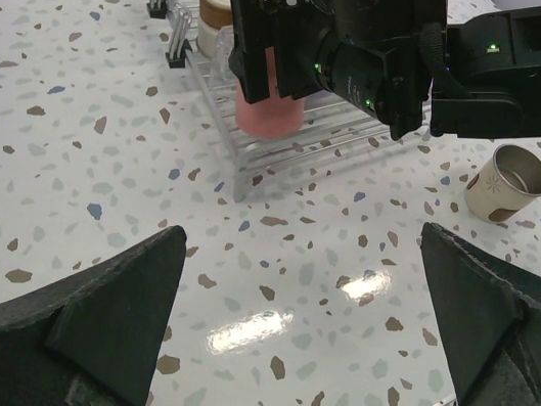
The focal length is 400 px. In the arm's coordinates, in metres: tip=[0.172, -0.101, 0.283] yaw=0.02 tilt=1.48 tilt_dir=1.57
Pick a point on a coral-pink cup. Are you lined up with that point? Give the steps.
Coral-pink cup: pixel (275, 117)
Where the gripper would land if it went straight down: (250, 363)
Offset right in the picture ≈ -0.005 m (as if seen from straight overhead; perspective puts the point's pixel right of the landing spot)
Offset up in the picture ≈ 0.219 m
Picture right, in the arm's axes = (cos(yaw), sin(yaw)) = (cos(0.02), sin(0.02)) = (1.000, 0.020)
Picture up, in the arm's axes = (-sin(yaw), cos(yaw)) = (-0.020, 1.000)
Move = offset right × picture right + offset up × picture up = -0.005 × (1.000, 0.020) + 0.219 × (-0.020, 1.000) = (-0.009, 0.219) m
New position = tip + move = (0.172, -0.101) + (-0.009, 0.219) = (0.163, 0.118) m
Length of the move = √((-0.009)² + 0.219²) = 0.219 m
Lined up (within 0.02 m)? 0.219 ≥ 0.02, so no
